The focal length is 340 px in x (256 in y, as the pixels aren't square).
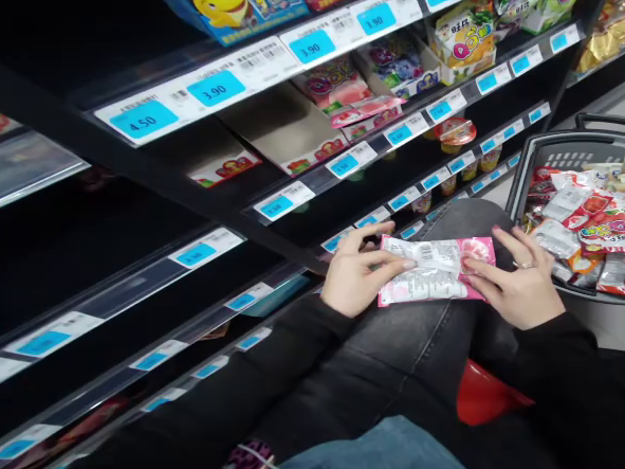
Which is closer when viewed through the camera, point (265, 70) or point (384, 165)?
point (265, 70)

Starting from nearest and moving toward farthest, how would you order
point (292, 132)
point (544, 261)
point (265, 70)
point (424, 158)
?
point (544, 261) → point (265, 70) → point (292, 132) → point (424, 158)

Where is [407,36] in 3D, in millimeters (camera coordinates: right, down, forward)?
(135, -394, 484)

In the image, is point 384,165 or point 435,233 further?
point 384,165

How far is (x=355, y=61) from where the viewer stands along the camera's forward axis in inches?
19.47

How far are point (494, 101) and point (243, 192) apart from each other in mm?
632

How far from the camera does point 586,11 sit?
1.579 ft

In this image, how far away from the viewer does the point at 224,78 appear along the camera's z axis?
340 millimetres

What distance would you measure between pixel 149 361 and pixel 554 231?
0.801 m

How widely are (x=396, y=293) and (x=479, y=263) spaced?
0.327ft

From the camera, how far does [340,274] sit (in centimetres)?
35.0

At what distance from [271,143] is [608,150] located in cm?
73.6

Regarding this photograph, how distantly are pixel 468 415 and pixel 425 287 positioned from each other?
220mm

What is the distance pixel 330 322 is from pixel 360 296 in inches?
1.62

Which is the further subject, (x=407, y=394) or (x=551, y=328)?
(x=407, y=394)

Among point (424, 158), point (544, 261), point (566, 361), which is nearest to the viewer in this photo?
point (566, 361)

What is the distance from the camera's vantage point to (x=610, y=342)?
71.9 cm

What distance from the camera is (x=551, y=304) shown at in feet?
0.950

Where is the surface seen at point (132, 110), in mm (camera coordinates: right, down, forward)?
(-136, -133, 343)

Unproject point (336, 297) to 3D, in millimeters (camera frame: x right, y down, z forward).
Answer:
(24, 80, 345)

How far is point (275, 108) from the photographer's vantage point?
61.1 centimetres

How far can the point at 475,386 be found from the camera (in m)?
0.406

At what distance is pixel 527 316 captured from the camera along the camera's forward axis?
29.4 centimetres
